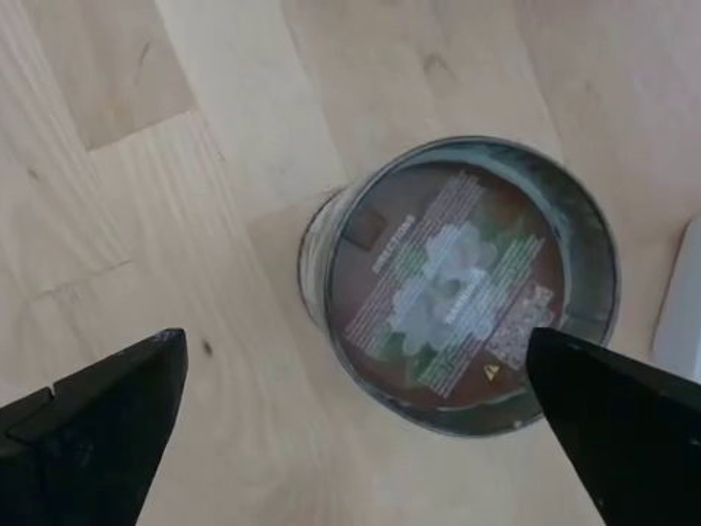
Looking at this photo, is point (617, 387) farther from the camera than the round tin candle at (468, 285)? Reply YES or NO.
NO.

